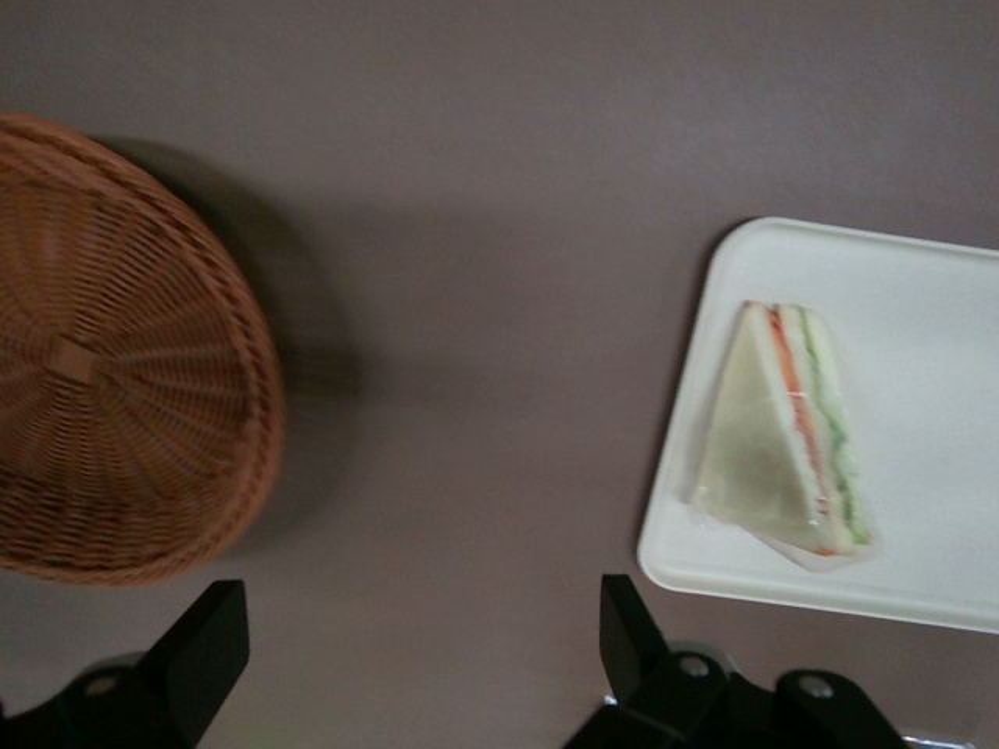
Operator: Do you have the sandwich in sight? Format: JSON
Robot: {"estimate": true}
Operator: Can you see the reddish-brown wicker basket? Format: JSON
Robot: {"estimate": true}
